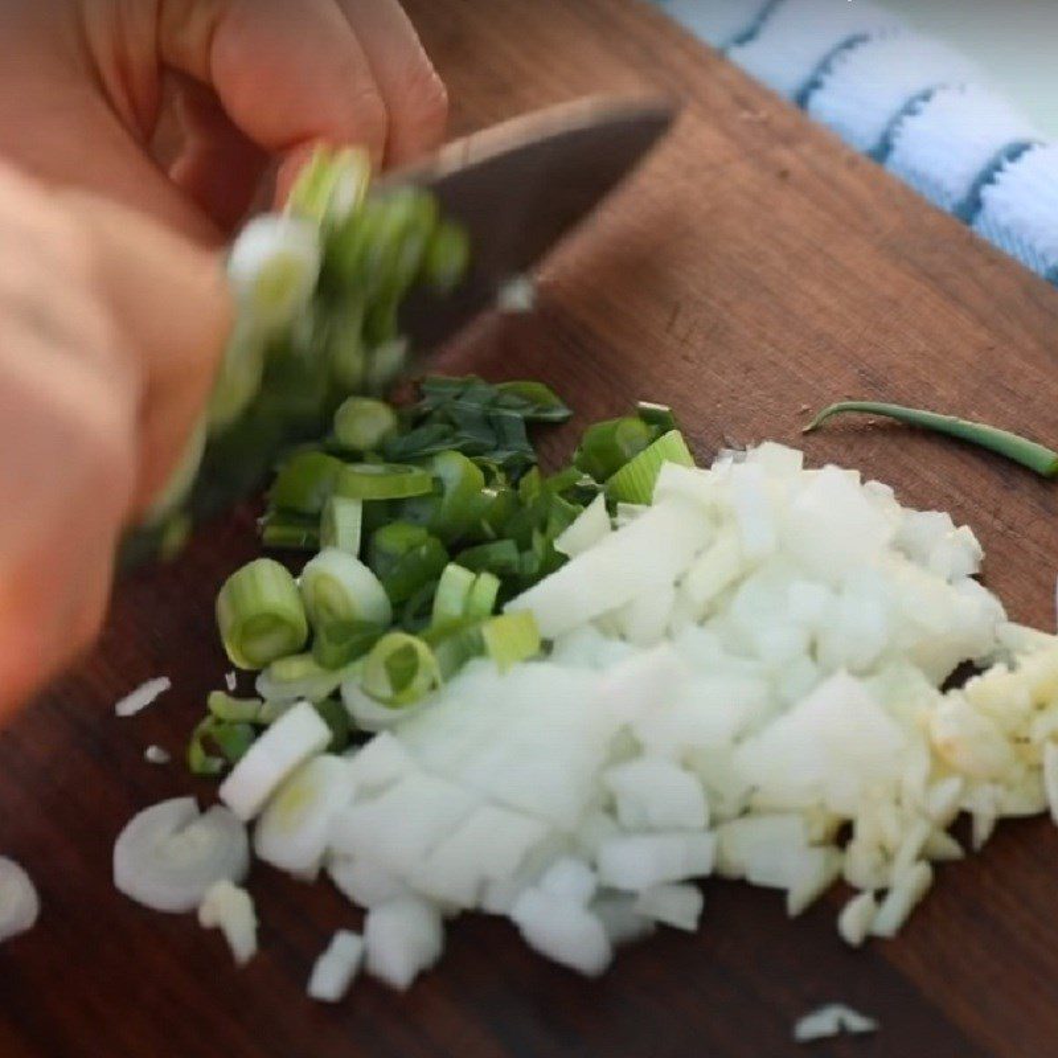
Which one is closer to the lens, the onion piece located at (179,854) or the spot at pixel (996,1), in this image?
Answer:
onion piece located at (179,854)
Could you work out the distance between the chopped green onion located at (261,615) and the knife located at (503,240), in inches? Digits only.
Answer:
3.8
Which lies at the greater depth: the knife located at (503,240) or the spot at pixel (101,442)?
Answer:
knife located at (503,240)
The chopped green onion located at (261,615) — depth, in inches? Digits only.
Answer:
17.2
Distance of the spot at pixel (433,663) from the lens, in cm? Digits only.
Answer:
42.6
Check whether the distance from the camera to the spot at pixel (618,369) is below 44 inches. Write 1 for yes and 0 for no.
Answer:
1
